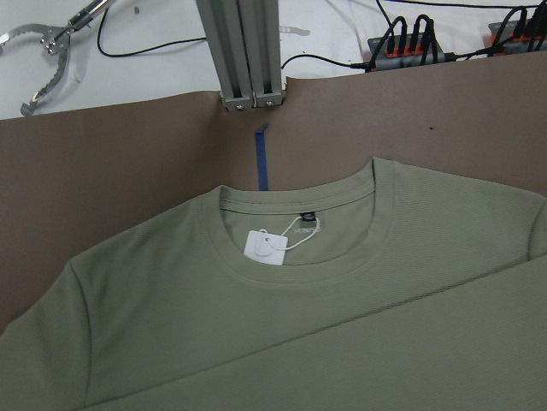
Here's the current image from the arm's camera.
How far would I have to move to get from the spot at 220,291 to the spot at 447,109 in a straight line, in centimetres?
31.0 cm
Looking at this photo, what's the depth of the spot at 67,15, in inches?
24.6 in
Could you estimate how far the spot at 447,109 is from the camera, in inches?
17.0 in
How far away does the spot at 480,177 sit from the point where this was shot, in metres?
0.409 m
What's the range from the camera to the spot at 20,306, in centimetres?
39.7 cm
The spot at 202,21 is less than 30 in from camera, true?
yes
